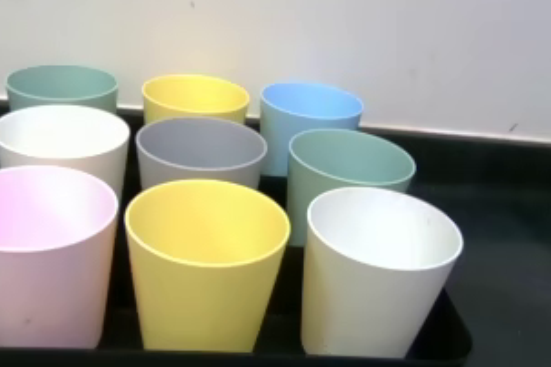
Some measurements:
**Question:** Suppose a light puff of air blows the pale green cup @ (339, 158) slightly toward the camera's right. Do the pale green cup @ (339, 158) and the grey cup @ (193, 148) end up further apart or closer together?
[A] further apart [B] closer together
**Answer:** [A] further apart

**Question:** If the image is given a quarter turn counterclockwise, would the grey cup @ (193, 148) end up above or below the pale green cup @ (339, 158)?
[A] below [B] above
**Answer:** [A] below

**Question:** Cropping steadily from the left border, which object starts losing pixels first: the yellow plastic cup @ (210, 229) or the white plastic cup @ (408, 251)?
[A] the white plastic cup [B] the yellow plastic cup
**Answer:** [B] the yellow plastic cup

**Question:** Should the camera swing right or left to carry the white plastic cup @ (408, 251) away from the centre of the view?
[A] right [B] left
**Answer:** [B] left

